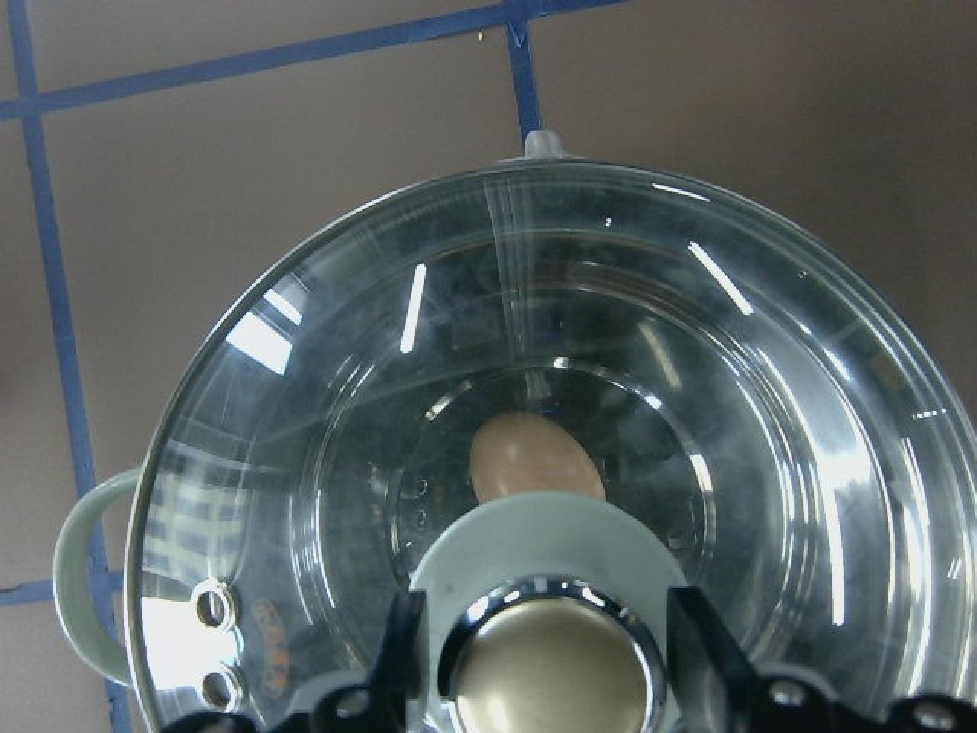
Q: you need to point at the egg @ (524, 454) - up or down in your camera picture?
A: up
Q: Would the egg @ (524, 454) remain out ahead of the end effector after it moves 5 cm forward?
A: yes
